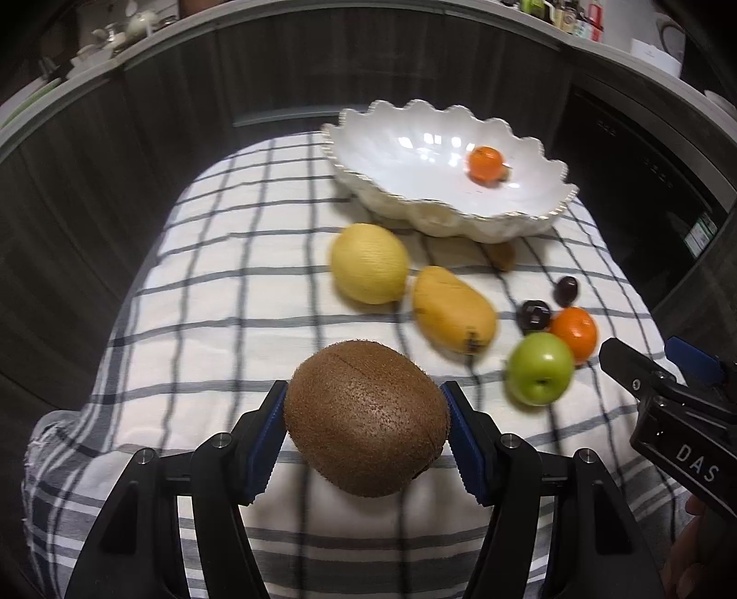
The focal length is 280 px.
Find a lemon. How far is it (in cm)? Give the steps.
Position in the image: (369, 263)
Endpoints: (330, 256), (407, 271)
Span in pixels = √((407 - 330)² + (271 - 256)²) = 78 px
Actual span ≈ 5.5 cm
Depth = focal length × actual span / span in pixels = 280 × 5.5 / 78 = 19.7 cm
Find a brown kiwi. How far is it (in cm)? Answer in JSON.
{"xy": [367, 419], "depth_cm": 8.2}
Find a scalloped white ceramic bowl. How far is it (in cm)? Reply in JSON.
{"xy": [403, 159], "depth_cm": 33.7}
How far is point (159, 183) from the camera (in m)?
0.778
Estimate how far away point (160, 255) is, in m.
0.248
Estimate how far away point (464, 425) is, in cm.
8.2
